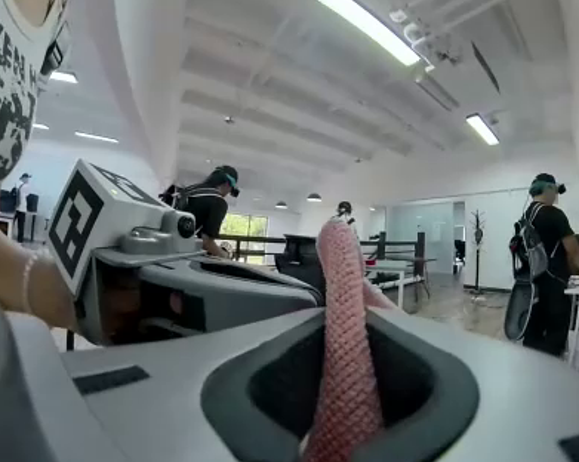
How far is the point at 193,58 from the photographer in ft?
9.577

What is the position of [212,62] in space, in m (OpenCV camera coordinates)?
(-1.374, -2.567, 2.997)

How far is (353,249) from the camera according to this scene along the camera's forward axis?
0.108 metres

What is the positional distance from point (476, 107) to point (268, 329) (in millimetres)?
3661

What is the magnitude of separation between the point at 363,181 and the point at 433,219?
81.81 inches

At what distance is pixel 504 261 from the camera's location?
129.40 inches

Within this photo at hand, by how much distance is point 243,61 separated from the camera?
9.399 ft

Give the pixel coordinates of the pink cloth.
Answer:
(342, 413)

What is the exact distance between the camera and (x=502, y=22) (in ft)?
3.080

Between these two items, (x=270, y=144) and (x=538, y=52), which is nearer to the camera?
(x=538, y=52)

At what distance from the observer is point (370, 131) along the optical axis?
4418 millimetres

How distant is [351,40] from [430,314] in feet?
13.260

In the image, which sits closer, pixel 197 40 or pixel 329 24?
pixel 329 24

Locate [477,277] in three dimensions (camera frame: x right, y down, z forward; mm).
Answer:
(4024, 1207, 3803)

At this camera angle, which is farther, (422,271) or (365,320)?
(422,271)

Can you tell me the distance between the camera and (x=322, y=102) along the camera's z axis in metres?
3.875

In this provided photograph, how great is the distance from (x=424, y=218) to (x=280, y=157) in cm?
401.9

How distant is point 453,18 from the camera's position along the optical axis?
3.100 ft
